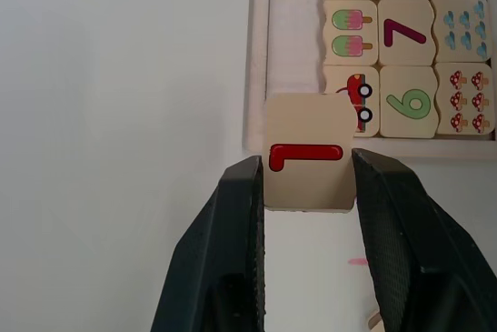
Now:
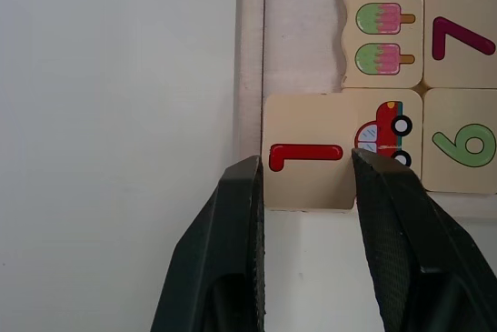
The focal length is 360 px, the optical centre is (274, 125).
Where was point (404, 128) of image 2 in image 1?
[367, 92]
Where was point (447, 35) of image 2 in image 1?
[394, 31]
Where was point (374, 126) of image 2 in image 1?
[346, 91]
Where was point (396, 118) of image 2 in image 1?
[361, 85]
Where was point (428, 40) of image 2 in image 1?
[381, 34]
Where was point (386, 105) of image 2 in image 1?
[354, 76]
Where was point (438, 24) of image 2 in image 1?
[387, 23]
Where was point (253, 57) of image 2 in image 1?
[261, 46]
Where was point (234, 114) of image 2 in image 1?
[246, 85]
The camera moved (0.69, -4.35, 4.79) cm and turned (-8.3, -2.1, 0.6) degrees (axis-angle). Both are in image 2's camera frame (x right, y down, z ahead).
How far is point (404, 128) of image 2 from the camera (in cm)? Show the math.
In image 1: (367, 92)
Lens distortion: small
Corrected for the turn = (367, 92) rotated by (8.3, 2.1, -0.6) degrees = (383, 37)
Shift in y = 37 - 128 = -91 px
Pixels from centre = 37 - 125 = -88 px
Depth = (focal length · move down - pixels from centre · move ahead) / shift = (360 · (-4.35) - (-88) · 4.79) / (-91) = (-1566 - (-421.52)) / (-91) = -1144.48 / (-91) = 12.6 cm
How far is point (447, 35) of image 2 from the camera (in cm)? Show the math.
In image 1: (394, 31)
Lens distortion: small
Corrected for the turn = (394, 31) rotated by (8.3, 2.1, -0.6) degrees = (414, -30)
Shift in y = -30 - 35 = -65 px
Pixels from centre = -30 - 125 = -155 px
Depth = (focal length · move down - pixels from centre · move ahead) / shift = (360 · (-4.35) - (-155) · 4.79) / (-65) = (-1566 - (-742.45)) / (-65) = -823.55 / (-65) = 12.7 cm
